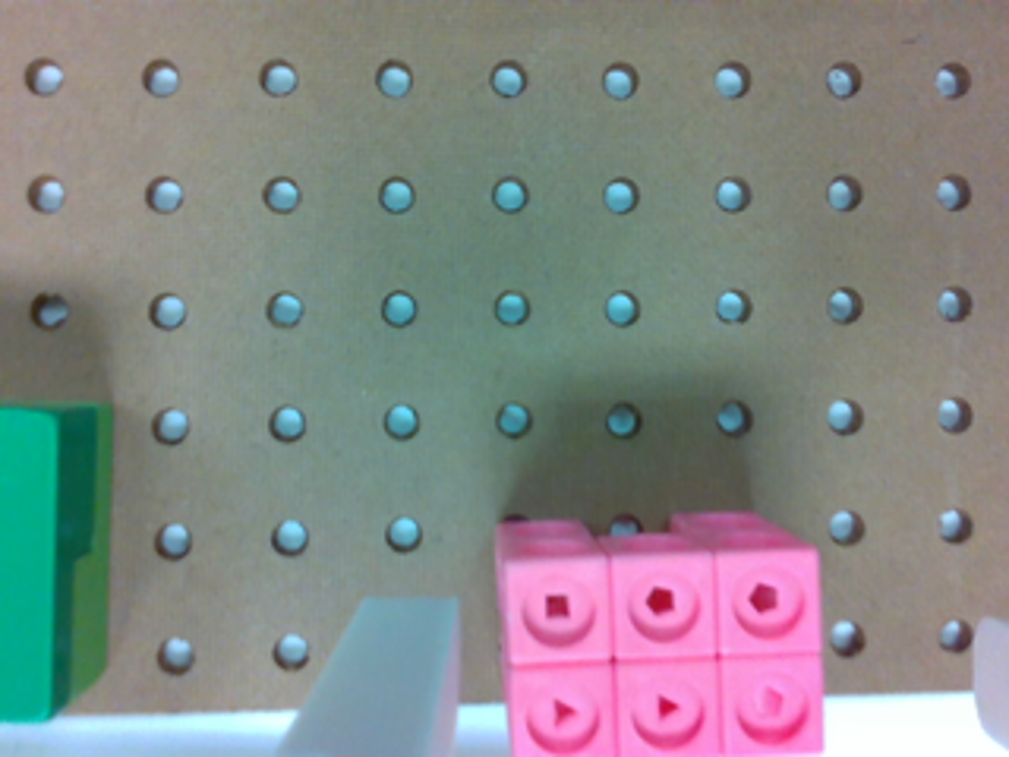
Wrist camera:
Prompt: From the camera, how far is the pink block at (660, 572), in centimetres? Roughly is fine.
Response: 18 centimetres.

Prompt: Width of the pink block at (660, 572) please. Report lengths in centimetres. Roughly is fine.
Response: 2 centimetres.

